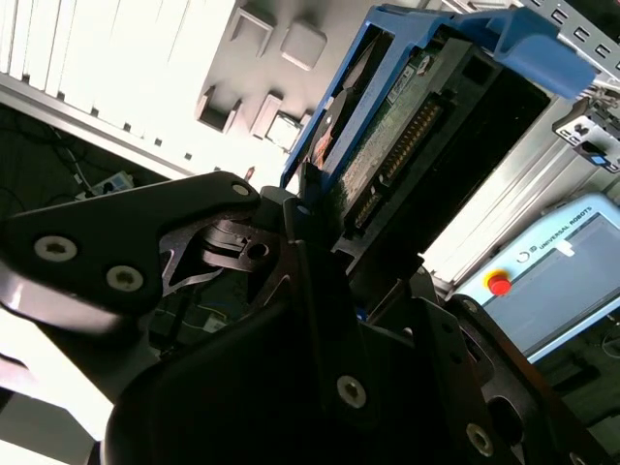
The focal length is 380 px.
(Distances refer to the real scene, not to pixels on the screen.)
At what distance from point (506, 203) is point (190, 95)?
44.2cm

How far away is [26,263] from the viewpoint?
6.2 cm

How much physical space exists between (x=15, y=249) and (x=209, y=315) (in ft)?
5.845

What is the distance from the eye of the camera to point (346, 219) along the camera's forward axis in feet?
0.390

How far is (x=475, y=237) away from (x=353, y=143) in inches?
19.05

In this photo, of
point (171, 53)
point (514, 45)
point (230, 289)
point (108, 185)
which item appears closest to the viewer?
point (514, 45)

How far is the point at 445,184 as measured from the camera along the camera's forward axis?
0.104 metres

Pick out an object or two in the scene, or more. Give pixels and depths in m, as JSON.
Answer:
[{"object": "disk", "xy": [407, 127], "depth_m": 0.105}]

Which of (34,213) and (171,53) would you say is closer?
(34,213)

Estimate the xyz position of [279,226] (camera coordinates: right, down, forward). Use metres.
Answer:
(-0.009, -0.001, 0.121)

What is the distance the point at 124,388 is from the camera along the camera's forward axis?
6.0cm

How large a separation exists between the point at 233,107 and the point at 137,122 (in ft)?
0.446

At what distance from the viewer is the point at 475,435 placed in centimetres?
7.4

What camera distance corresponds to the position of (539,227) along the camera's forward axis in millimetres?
515

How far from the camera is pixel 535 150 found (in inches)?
19.39

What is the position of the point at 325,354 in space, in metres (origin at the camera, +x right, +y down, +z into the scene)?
(0.003, 0.024, 0.073)

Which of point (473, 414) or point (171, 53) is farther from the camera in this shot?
point (171, 53)

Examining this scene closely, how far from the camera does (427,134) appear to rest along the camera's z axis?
0.102 metres
